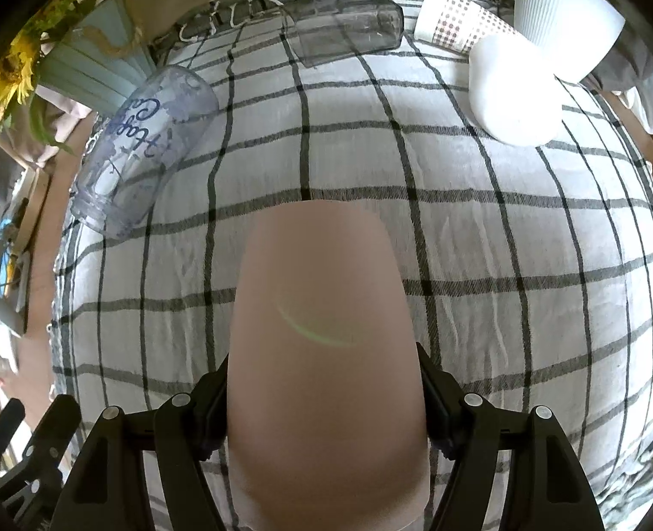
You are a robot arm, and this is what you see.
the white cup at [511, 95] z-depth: 9.7 cm
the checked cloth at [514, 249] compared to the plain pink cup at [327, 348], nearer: the plain pink cup
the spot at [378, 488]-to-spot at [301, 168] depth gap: 10.0 cm
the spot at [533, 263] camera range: 11.7 cm
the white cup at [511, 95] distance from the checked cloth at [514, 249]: 9.0 cm
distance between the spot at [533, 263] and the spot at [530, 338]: 4.3 cm
